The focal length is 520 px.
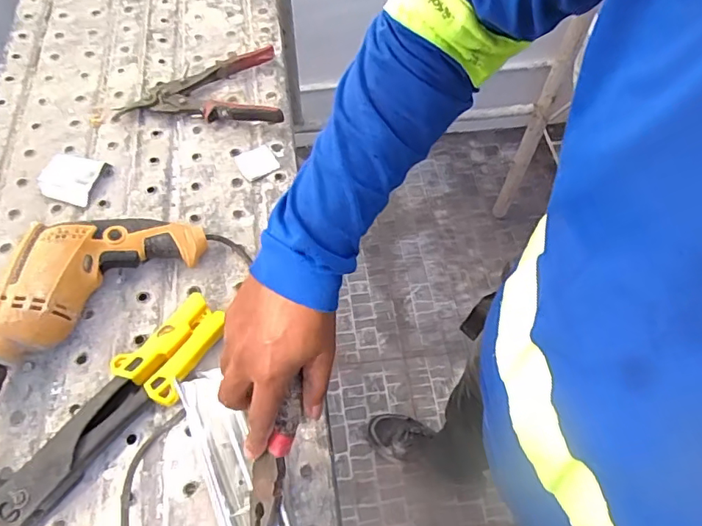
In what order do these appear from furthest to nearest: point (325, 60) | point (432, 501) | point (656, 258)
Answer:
1. point (325, 60)
2. point (432, 501)
3. point (656, 258)

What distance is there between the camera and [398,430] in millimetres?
1367

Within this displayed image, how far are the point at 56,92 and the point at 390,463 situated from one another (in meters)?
1.083

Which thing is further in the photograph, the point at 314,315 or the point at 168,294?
the point at 168,294

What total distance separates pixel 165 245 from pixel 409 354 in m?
1.025

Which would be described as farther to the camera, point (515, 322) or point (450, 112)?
point (450, 112)

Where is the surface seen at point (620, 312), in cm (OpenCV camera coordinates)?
(12.7, 2.3, 24.5)

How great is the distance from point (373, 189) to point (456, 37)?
0.114m

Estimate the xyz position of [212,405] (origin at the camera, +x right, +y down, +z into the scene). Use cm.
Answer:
(-12.9, 13.4, 48.4)

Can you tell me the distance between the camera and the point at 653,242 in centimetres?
22.1

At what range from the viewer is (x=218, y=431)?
1.539ft

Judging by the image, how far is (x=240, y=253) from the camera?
58.3 cm

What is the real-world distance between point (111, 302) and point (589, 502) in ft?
1.561

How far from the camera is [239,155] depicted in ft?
2.170

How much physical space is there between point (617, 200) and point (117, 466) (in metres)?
0.446

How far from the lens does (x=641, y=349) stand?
0.772 ft

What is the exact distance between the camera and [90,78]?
0.743m

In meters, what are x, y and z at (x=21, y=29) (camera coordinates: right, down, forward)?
(-0.505, -0.359, 0.790)

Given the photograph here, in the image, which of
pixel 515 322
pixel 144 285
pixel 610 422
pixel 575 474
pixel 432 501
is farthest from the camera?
pixel 432 501

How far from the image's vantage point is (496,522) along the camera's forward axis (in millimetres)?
1248

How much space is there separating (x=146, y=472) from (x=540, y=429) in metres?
0.345

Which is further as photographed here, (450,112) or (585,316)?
(450,112)

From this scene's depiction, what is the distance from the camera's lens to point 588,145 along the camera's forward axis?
0.256 m
